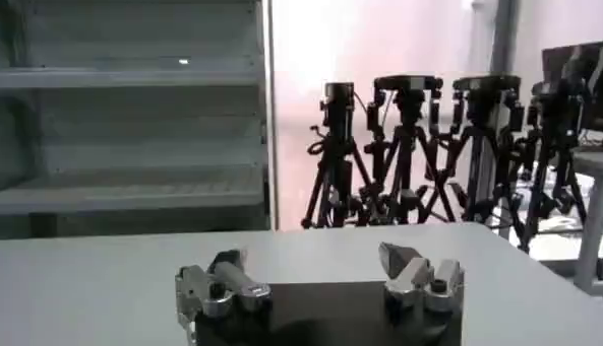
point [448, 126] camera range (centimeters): 149.6
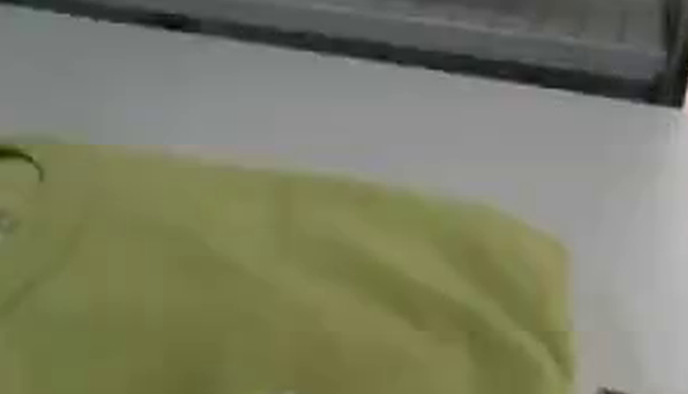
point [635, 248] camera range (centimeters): 36.4
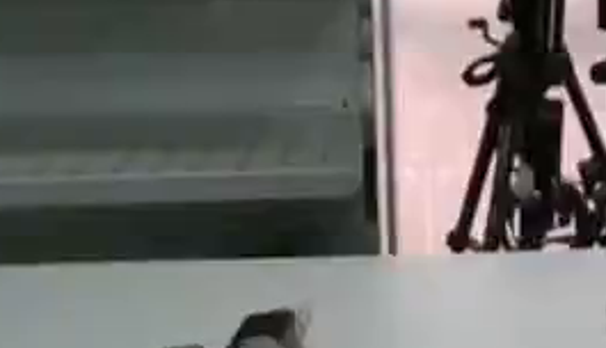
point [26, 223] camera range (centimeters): 150.7
